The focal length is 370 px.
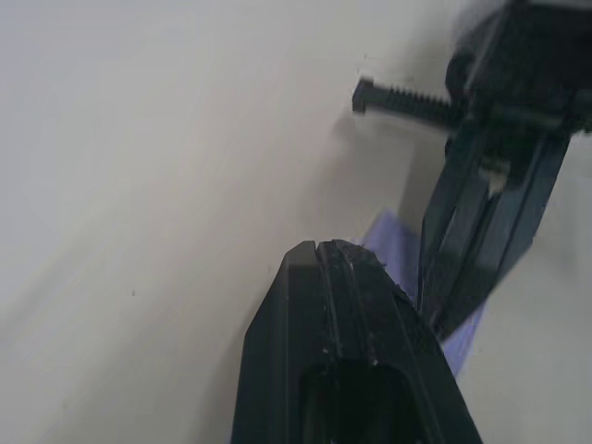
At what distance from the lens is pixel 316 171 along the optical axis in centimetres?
16.1

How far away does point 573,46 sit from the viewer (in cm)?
9.7

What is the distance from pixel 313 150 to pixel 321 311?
0.115m

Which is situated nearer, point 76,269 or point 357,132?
point 76,269

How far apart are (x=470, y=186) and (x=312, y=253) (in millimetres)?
61

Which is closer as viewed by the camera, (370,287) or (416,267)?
(370,287)

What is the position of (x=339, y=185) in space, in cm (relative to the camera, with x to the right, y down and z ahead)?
(1.9, -1.5, 15.6)

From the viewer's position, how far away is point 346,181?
0.158m

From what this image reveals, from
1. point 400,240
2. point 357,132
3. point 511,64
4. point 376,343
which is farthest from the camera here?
point 357,132

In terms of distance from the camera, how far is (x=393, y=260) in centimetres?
11.9

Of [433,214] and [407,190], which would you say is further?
[407,190]

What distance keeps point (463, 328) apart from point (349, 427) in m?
0.070

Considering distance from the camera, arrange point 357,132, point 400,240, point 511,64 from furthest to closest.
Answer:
point 357,132, point 400,240, point 511,64

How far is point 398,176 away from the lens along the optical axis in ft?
0.525

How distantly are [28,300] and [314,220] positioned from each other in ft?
0.341

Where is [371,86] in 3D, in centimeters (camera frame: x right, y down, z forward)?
(3.2, -5.7, 15.3)

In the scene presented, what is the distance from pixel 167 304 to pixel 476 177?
108 mm

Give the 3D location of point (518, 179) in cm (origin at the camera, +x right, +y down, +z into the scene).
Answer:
(6.7, -1.3, 10.9)

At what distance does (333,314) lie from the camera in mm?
63

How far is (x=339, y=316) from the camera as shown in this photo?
6.2cm

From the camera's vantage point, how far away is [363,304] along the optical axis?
0.209ft

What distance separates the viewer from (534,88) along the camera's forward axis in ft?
0.329

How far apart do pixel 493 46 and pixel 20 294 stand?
16.9 cm
